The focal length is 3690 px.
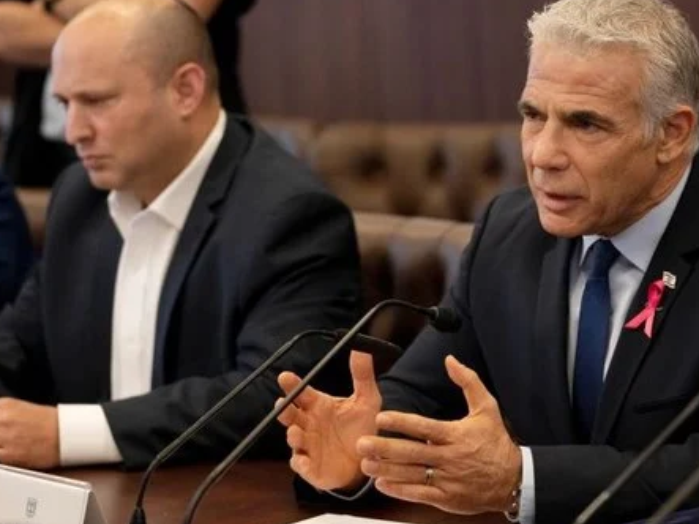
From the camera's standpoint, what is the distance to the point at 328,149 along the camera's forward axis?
35.3ft

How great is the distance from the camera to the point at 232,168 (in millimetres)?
7375

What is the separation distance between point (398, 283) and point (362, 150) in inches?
133

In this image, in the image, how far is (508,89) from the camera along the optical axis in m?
12.5

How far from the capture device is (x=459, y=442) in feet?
16.2

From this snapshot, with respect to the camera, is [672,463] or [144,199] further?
[144,199]

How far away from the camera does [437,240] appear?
24.0 ft

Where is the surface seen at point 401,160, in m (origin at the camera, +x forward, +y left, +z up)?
(10.80, -0.15, 0.30)

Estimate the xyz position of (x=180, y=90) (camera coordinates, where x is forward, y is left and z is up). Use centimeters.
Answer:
(754, 34, 35)

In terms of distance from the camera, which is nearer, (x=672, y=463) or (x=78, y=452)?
(x=672, y=463)

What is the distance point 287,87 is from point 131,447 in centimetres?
786

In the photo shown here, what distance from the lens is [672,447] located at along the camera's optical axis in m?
5.26

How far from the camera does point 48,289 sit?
7692 millimetres

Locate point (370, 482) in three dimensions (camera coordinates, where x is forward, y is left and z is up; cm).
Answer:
(544, -3, -32)

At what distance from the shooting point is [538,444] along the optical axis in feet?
19.6

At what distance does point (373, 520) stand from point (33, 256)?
12.3ft

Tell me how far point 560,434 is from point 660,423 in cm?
32

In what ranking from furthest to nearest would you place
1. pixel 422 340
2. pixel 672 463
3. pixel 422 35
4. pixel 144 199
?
pixel 422 35 > pixel 144 199 > pixel 422 340 > pixel 672 463

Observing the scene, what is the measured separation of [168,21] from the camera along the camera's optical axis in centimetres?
756

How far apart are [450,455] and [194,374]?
90.4 inches

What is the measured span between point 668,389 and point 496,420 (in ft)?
2.06

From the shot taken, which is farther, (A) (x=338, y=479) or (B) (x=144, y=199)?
(B) (x=144, y=199)

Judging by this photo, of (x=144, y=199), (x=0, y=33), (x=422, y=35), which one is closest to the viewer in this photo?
(x=144, y=199)
